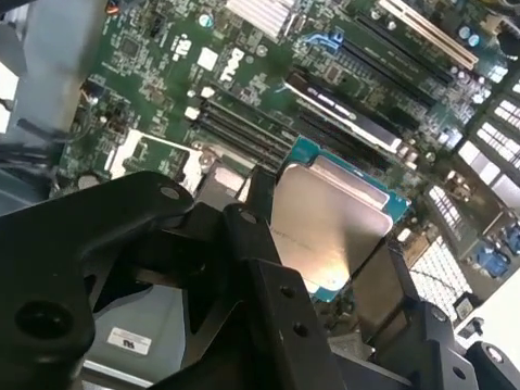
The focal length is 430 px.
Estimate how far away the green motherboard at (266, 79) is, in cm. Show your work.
Real size ~ 31.2 cm
Endpoints: (93, 71), (490, 91)
Size in pixels = sqrt((490 - 93)**2 + (91 - 71)**2) = 398 px
Depth = focal length * real size / size in pixels = 430 * 31.2 / 398 = 33.7 cm
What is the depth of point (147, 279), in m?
0.100
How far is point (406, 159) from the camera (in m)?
0.306
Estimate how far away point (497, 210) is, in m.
0.285
